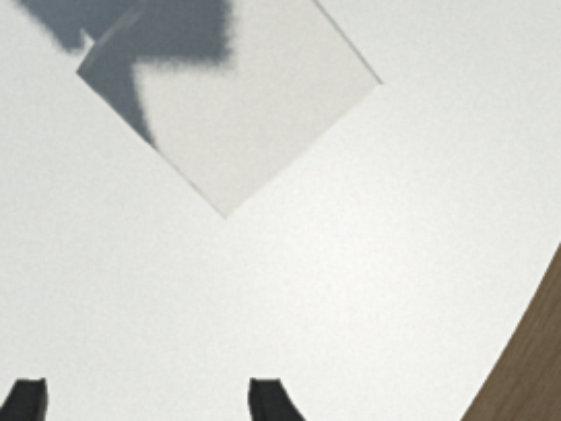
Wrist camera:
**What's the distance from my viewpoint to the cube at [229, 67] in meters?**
0.129 m.

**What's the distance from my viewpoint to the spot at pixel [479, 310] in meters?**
0.237 m.

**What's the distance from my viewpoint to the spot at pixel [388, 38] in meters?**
0.185 m.

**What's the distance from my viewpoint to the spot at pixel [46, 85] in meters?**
0.169 m.

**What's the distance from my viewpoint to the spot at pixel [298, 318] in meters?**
0.220 m.

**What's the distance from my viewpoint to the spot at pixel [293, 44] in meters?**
0.130 m.

